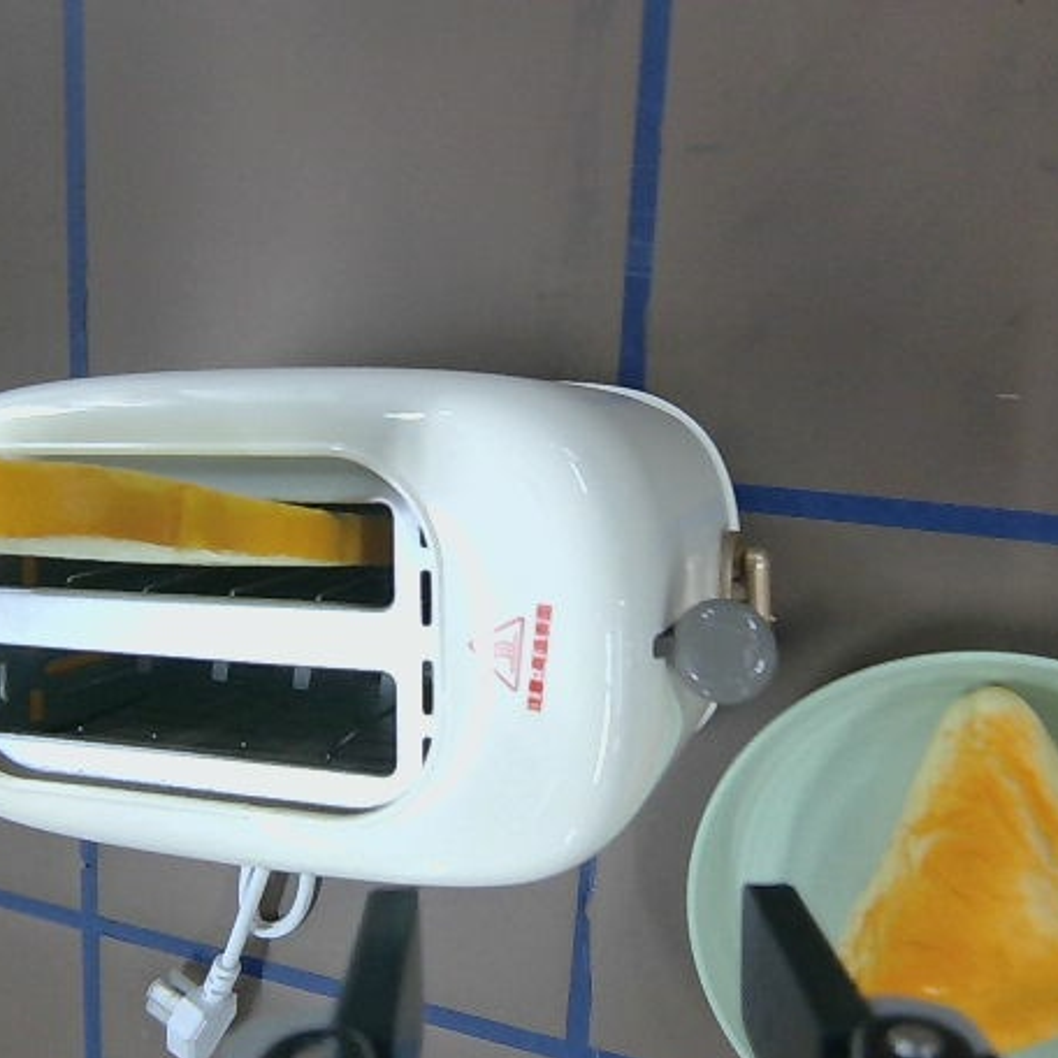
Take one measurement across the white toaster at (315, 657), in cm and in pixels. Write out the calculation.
Actual size: about 12.7 cm
Endpoints: (315, 370), (315, 873)
Size in pixels = 873 - 370 = 503 px
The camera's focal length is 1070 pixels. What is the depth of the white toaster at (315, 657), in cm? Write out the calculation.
Distance from the camera = focal length * actual size / size in pixels = 1070 * 12.7 / 503 = 27.0 cm
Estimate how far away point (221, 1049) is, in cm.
51.2
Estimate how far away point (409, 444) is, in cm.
25.0
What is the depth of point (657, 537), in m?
0.260
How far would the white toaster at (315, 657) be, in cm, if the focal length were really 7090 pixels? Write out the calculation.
Distance from the camera = focal length * actual size / size in pixels = 7090 * 12.7 / 503 = 179.0 cm
